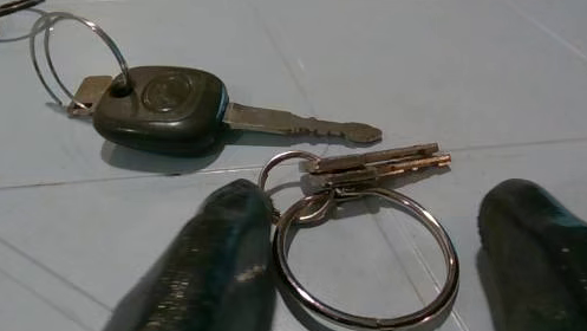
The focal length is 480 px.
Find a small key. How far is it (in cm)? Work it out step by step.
Location: (174, 110)
Opposite edges: (92, 103), (378, 129)
Size in pixels = √((378 - 92)² + (129 - 103)²) = 287 px
Real size ≈ 8.2 cm
Depth = focal length × real size / size in pixels = 480 × 8.2 / 287 = 13.7 cm
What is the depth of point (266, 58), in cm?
18.2
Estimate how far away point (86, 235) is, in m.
0.11
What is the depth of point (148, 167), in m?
0.13
